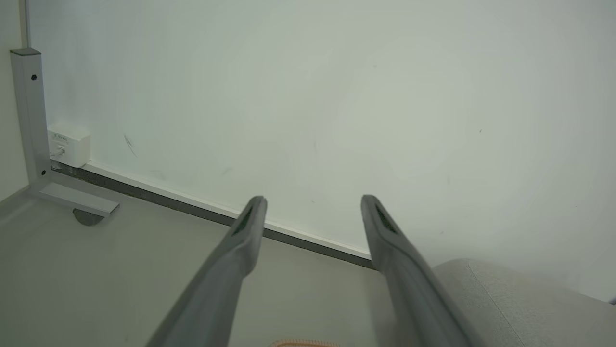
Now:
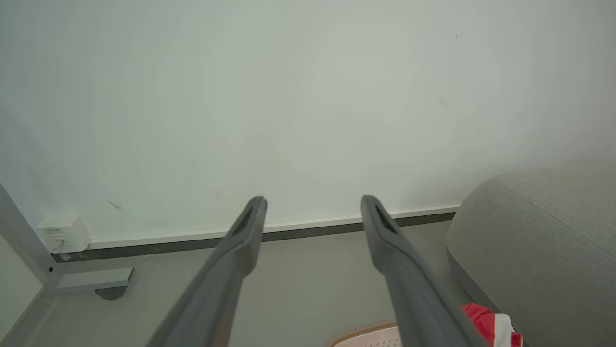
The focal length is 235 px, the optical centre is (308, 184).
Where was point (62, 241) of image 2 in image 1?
[63, 150]
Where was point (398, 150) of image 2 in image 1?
[394, 201]
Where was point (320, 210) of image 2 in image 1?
[306, 224]
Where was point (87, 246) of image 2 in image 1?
[83, 165]
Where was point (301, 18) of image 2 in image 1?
[366, 60]
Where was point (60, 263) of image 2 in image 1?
[51, 170]
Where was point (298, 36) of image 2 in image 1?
[356, 73]
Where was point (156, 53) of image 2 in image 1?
[234, 31]
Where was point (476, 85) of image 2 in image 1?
[480, 176]
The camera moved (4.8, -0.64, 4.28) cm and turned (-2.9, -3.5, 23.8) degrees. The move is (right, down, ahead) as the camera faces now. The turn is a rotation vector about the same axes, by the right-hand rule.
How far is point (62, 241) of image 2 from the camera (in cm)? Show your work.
Same point in image 1: (63, 150)
Lens distortion: too large to triangulate
Estimated depth: about 57.6 cm
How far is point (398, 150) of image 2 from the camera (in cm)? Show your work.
Same point in image 1: (394, 201)
Lens distortion: small
Without the rotation = (394, 201) rotated by (2.9, 3.5, -23.8) degrees = (407, 150)
Parallax in x = 407 - 398 = 9 px, too small to triangulate
Estimated depth: about 69.4 cm
